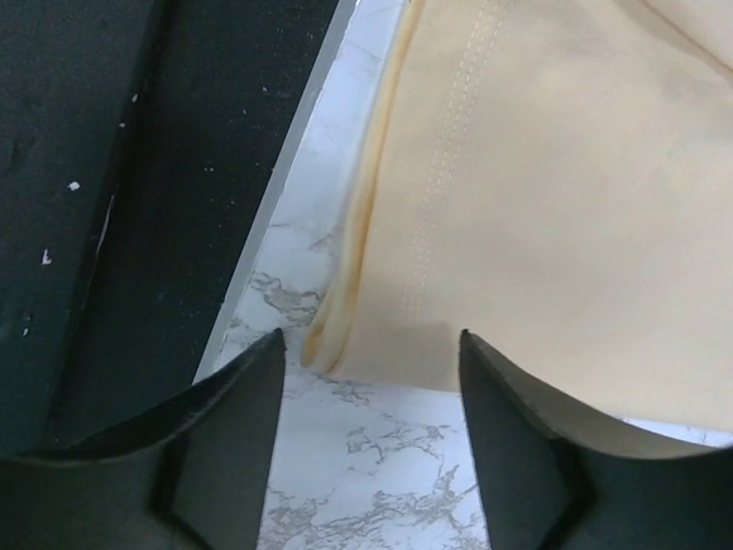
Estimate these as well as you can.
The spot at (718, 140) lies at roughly 17.9 centimetres from the camera.
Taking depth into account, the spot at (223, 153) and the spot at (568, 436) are 11.0 centimetres apart.
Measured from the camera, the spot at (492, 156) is 15.1 centimetres away.
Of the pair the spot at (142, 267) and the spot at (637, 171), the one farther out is the spot at (637, 171).
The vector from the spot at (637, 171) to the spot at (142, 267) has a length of 16.6 centimetres.
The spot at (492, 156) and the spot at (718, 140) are 9.7 centimetres apart.
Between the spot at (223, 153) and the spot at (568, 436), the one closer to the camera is the spot at (568, 436).
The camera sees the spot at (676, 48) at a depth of 15.6 centimetres.
